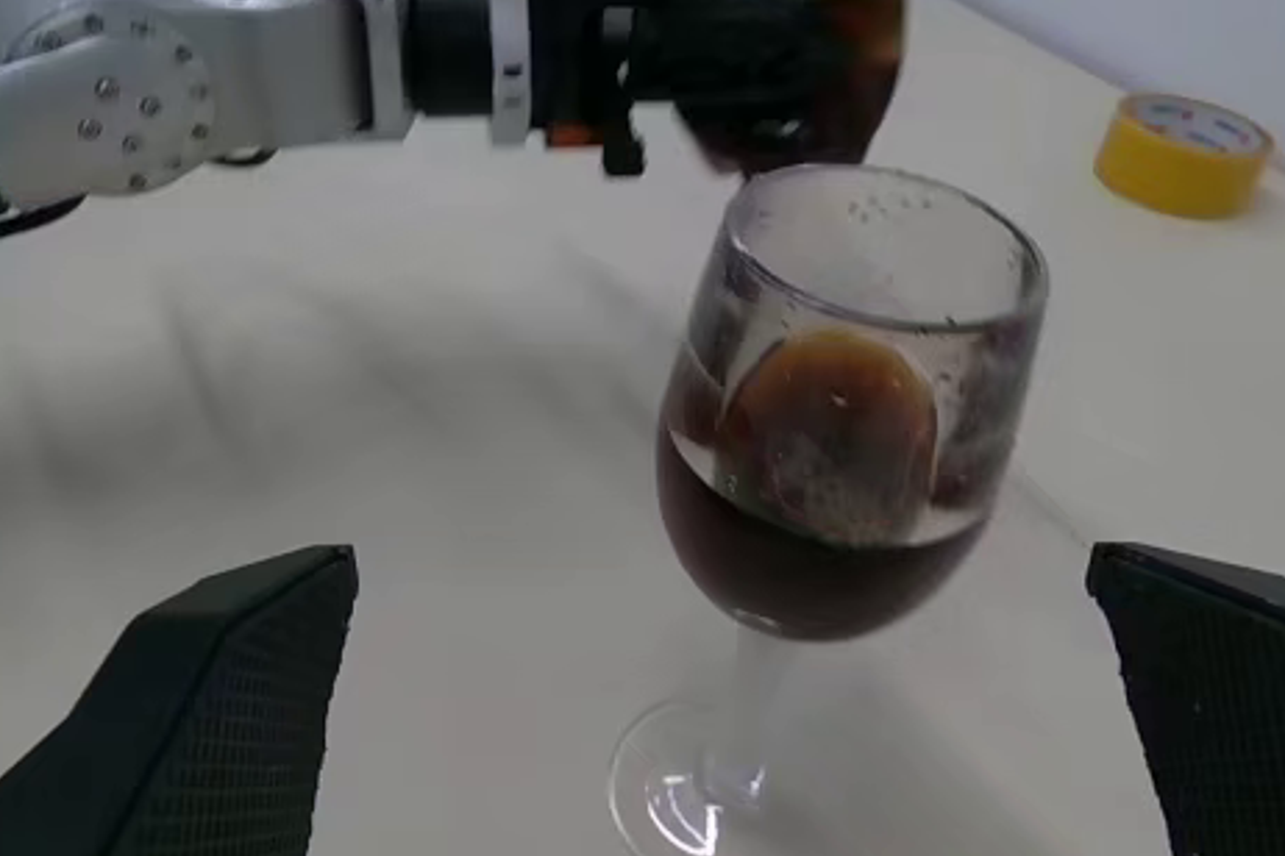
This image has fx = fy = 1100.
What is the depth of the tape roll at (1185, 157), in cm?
63.5
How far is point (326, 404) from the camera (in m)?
0.43
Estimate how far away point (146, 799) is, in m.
0.06
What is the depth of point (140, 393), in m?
0.42
